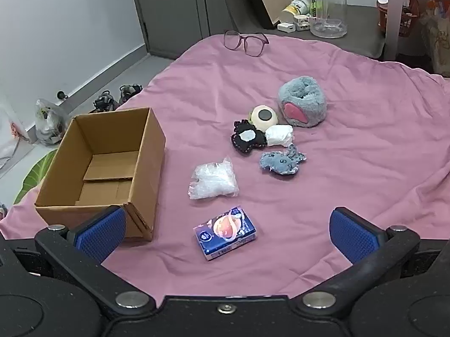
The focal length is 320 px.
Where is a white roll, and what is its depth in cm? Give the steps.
Pixel: (279, 135)
Edge pixels: (264, 135), (293, 135)
Span in the image = 293 - 264 = 29 px
True span ≈ 4.8 cm
Distance from the camera = focal length · true span / span in the image = 320 · 4.8 / 29 = 53.0 cm
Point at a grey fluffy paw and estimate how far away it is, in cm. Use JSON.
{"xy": [301, 103], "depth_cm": 54.0}
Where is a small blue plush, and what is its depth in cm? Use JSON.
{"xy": [280, 161], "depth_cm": 47.6}
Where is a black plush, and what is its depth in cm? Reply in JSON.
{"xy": [248, 137], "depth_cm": 53.8}
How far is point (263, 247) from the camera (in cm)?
38.9
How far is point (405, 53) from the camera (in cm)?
101.5
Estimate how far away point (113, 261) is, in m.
0.41
